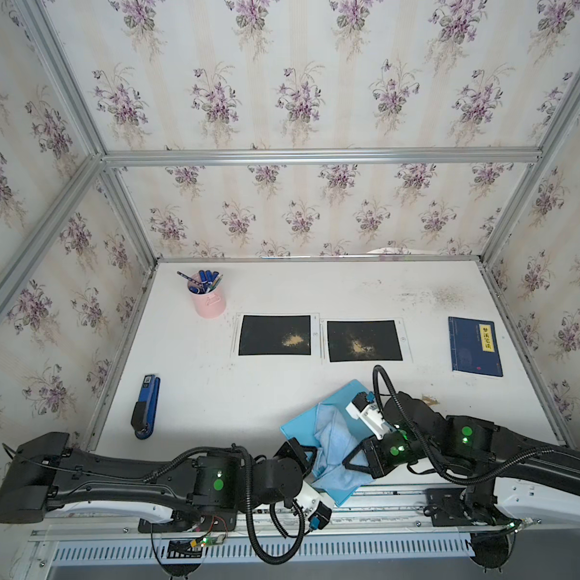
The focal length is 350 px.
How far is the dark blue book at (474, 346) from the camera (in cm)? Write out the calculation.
Physical size ≈ 13.5 cm
Edge pixels: (450, 346), (498, 346)
Size in the image = 498 - 450 = 48 px
Depth = focal length · physical size / size in the image = 350 · 13.5 / 48 = 98.4 cm
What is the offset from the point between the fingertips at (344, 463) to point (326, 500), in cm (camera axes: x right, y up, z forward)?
-3.9, -3.7, -6.2
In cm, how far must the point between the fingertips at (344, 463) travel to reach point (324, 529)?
12.2
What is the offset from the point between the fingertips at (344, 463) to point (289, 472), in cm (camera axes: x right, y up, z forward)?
-10.1, 6.2, -15.8
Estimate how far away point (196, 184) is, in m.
1.06
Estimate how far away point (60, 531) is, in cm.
72.9
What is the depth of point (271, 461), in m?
0.54
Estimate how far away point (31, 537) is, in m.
0.73
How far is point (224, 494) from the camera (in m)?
0.53
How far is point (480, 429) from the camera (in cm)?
55.8
